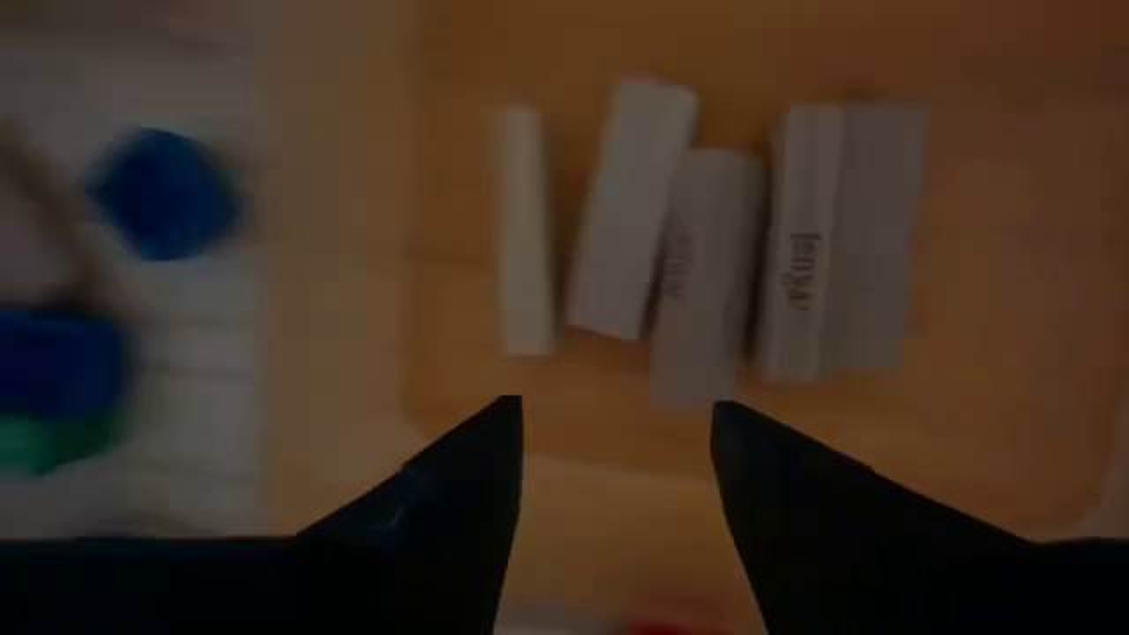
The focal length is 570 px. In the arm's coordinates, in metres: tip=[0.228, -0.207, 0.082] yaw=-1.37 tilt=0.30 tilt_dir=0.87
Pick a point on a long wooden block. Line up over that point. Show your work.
Long wooden block: at (648, 131)
Where the gripper would land: (645, 352)
Offset right in the picture ~ -0.001 m
Offset up in the picture ~ 0.066 m
Picture right, in the arm's axes = (cos(yaw), sin(yaw)) = (cos(-1.37), sin(-1.37)) = (0.199, -0.980)
Picture up, in the arm's axes = (-sin(yaw), cos(yaw)) = (0.980, 0.199)
Move = offset right * picture right + offset up * picture up = -0.001 * (0.199, -0.980) + 0.066 * (0.980, 0.199) = (0.064, 0.014) m
New position = tip + move = (0.228, -0.207) + (0.064, 0.014) = (0.292, -0.193) m
Length of the move = sqrt(0.064**2 + 0.014**2) = 0.066 m
Lined up before moving (within 0.02 m)? 0.066 >= 0.02, so no
